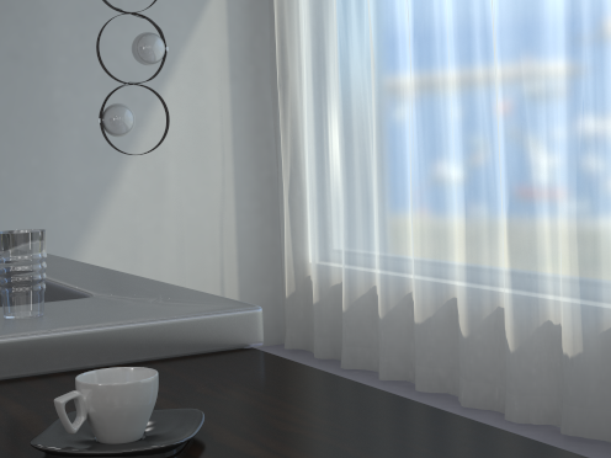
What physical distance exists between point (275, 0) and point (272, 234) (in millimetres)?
1339

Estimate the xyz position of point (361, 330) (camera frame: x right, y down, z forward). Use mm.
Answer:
(277, 503, 5462)

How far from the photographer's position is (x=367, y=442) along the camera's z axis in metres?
1.02

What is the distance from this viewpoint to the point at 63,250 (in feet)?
18.8

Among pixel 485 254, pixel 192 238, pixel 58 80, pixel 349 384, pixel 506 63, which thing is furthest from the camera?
pixel 192 238

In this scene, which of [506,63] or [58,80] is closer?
[506,63]

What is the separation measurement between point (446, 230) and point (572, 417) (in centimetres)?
106

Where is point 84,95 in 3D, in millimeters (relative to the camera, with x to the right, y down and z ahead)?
(-1173, -709, 5745)

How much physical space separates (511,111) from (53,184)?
2.57 metres

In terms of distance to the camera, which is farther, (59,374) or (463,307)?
(463,307)

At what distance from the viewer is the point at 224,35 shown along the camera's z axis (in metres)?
6.12

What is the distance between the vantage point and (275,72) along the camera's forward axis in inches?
241

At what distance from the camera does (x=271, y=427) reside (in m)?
1.09

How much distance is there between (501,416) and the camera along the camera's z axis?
4526 mm

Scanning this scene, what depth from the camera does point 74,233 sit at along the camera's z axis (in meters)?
5.76

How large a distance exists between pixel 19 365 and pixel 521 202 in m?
3.15

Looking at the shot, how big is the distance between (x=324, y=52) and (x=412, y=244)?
49.0 inches

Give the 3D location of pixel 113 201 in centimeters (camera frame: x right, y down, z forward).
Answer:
(-103, -15, 585)

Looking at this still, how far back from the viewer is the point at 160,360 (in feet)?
4.80

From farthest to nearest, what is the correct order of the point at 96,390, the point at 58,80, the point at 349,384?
the point at 58,80, the point at 349,384, the point at 96,390

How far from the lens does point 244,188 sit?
6.22 meters

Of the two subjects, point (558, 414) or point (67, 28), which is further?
point (67, 28)

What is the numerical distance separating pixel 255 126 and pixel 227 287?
934 mm
